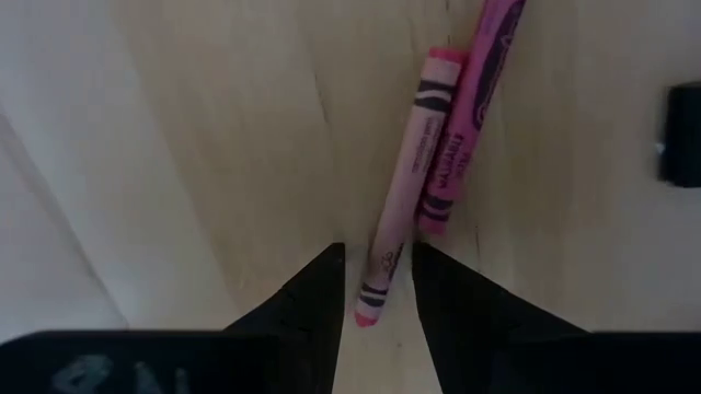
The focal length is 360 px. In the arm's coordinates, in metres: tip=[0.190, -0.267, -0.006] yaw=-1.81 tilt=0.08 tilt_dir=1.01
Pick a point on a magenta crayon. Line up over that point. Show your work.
Magenta crayon: pixel (468, 120)
Going straight down, the gripper lands at: (385, 261)
Offset right in the picture ≈ 0.020 m
Offset up in the picture ≈ 0.044 m
Picture right, in the arm's axes = (cos(yaw), sin(yaw)) = (cos(-1.81), sin(-1.81)) = (-0.237, -0.972)
Picture up, in the arm's axes = (-sin(yaw), cos(yaw)) = (0.972, -0.237)
Move = offset right × picture right + offset up × picture up = 0.020 × (-0.237, -0.972) + 0.044 × (0.972, -0.237) = (0.038, -0.030) m
Target = tip + move = (0.190, -0.267) + (0.038, -0.030) = (0.228, -0.297) m
Distance to move = √(0.038² + (-0.030)²) = 0.048 m
Lined up before moving (within 0.02 m)? 0.048 ≥ 0.02, so no
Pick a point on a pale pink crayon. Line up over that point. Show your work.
Pale pink crayon: pixel (403, 197)
Going straight down, the gripper lands at: (385, 261)
Offset right in the picture ≈ 0.005 m
Offset up in the picture ≈ 0.022 m
Picture right, in the arm's axes = (cos(yaw), sin(yaw)) = (cos(-1.81), sin(-1.81)) = (-0.237, -0.972)
Picture up, in the arm's axes = (-sin(yaw), cos(yaw)) = (0.972, -0.237)
Move = offset right × picture right + offset up × picture up = 0.005 × (-0.237, -0.972) + 0.022 × (0.972, -0.237) = (0.020, -0.010) m
Target = tip + move = (0.190, -0.267) + (0.020, -0.010) = (0.210, -0.277) m
Distance to move = √(0.020² + (-0.010)²) = 0.022 m
Lined up before moving (within 0.02 m)? 0.022 ≥ 0.02, so no
